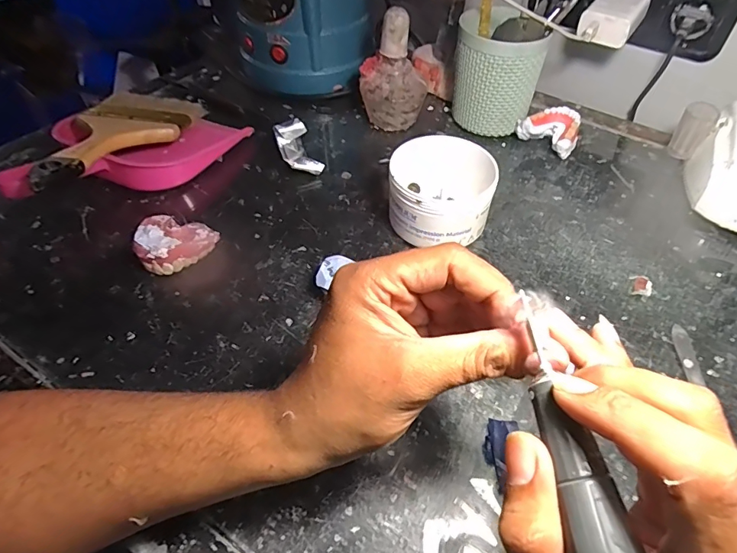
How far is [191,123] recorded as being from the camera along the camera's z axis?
1.661 feet

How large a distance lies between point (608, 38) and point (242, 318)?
453 millimetres

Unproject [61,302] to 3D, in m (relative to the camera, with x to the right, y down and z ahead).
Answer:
(-0.239, 0.020, 0.377)

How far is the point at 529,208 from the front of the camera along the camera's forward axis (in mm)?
440

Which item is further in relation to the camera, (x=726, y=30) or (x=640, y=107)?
(x=640, y=107)

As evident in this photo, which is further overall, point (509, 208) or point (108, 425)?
point (509, 208)

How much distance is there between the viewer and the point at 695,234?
0.41 meters

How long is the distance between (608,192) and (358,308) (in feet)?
1.23

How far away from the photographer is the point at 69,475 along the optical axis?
8.81 inches

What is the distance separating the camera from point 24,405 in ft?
0.81

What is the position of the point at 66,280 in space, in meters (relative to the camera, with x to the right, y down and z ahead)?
(-0.243, 0.003, 0.388)

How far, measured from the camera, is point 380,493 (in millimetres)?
275

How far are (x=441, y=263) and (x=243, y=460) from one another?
0.13m

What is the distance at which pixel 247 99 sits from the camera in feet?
1.86

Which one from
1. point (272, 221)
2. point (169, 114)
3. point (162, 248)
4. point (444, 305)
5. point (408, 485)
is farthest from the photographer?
point (169, 114)

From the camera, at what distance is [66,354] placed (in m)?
0.34

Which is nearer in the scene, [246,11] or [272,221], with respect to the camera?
[272,221]

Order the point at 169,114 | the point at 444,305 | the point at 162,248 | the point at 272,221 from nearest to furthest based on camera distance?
the point at 444,305 < the point at 162,248 < the point at 272,221 < the point at 169,114

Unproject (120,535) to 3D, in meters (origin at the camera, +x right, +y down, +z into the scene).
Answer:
(-0.127, 0.133, 0.245)

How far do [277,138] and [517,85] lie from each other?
0.842ft

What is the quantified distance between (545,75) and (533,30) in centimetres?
15.6

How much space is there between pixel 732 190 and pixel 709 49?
18.6cm

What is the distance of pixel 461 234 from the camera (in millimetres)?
388
